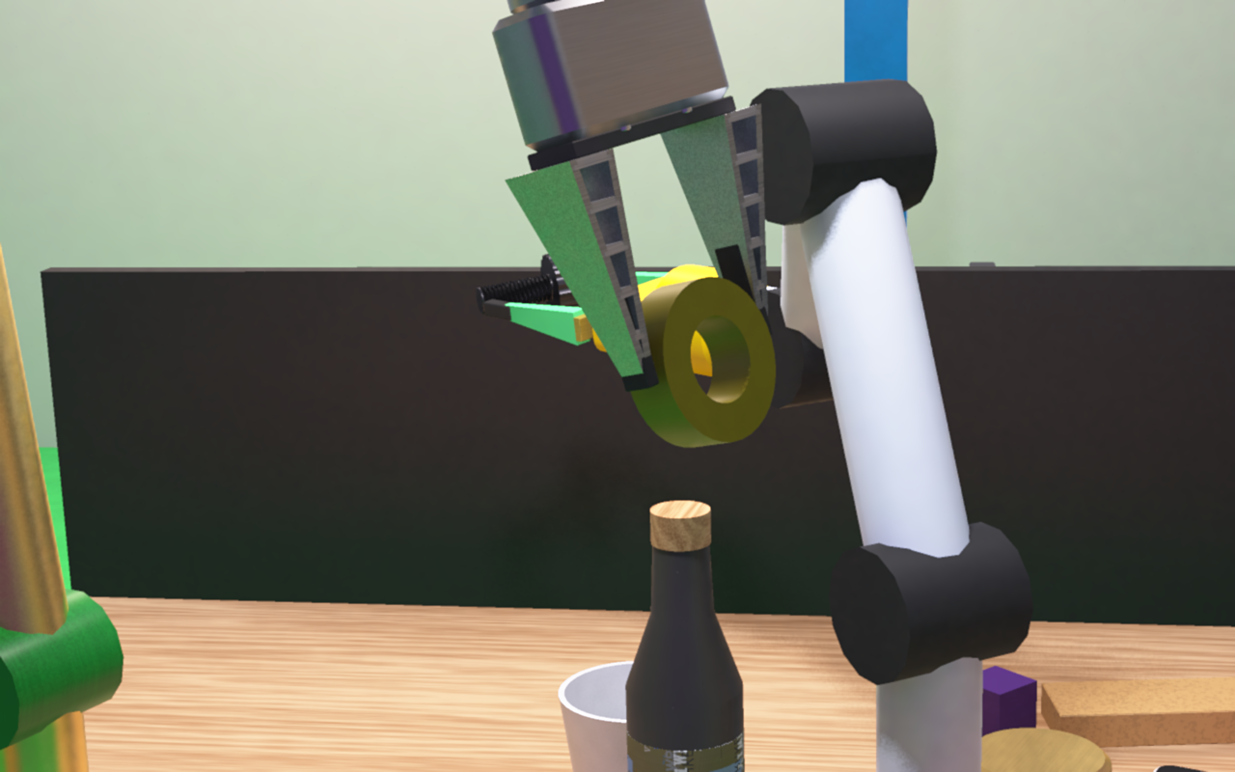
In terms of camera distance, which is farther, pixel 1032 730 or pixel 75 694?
pixel 1032 730

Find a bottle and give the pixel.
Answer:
(683, 658)

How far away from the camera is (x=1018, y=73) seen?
411.2 centimetres

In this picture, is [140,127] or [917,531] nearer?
[917,531]

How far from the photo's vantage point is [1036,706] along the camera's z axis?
4.193 ft

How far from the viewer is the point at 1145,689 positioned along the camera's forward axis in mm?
1288

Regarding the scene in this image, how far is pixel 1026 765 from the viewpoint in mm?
1150

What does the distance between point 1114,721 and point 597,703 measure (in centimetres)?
34.0

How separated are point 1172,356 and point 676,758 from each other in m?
0.727

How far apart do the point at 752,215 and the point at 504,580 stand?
98.3 centimetres

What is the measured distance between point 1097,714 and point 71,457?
919mm

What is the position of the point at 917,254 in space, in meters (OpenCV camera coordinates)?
(0.637, -0.280, 4.238)

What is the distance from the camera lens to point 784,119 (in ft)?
3.379

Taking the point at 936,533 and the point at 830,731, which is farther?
the point at 830,731

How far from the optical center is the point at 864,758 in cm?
125.1

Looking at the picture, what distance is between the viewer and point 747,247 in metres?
0.736

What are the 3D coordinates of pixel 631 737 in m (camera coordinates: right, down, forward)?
(0.007, 0.178, 1.007)

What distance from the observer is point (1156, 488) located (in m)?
1.584
